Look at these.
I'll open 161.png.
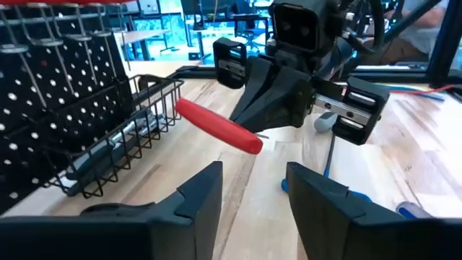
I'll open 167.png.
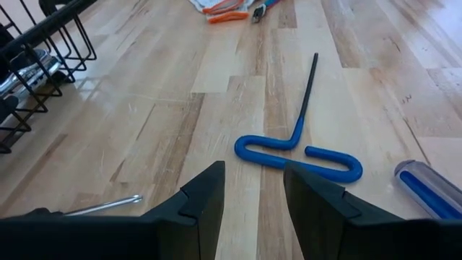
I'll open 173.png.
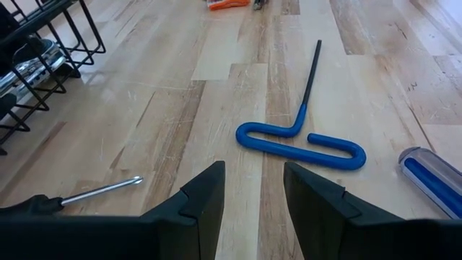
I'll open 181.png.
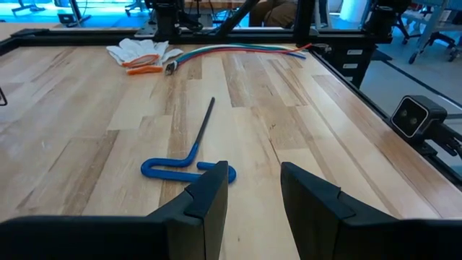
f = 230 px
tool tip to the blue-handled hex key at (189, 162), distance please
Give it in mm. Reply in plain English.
The blue-handled hex key at (189, 162) sits 169 millimeters from the gripper's fingertips.
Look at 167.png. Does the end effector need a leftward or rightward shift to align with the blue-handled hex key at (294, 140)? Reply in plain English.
To center on the blue-handled hex key at (294, 140), the arm must translate right.
